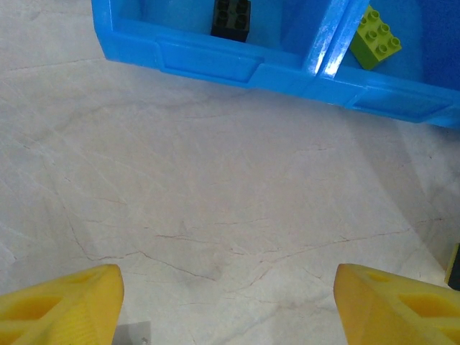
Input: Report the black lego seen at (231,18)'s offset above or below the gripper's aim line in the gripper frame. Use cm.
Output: Up by 8.6 centimetres
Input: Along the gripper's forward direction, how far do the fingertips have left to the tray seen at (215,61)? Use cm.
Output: 14.9 centimetres
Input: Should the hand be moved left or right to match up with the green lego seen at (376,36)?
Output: Right
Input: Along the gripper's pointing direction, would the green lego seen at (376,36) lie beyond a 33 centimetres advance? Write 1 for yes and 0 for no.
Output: 0
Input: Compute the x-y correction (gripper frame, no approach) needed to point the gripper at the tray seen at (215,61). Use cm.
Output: Left by 0.8 centimetres, up by 5.6 centimetres
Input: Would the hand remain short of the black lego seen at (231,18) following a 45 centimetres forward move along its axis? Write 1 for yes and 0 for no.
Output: 0
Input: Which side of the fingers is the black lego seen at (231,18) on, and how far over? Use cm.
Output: Right by 0.5 centimetres
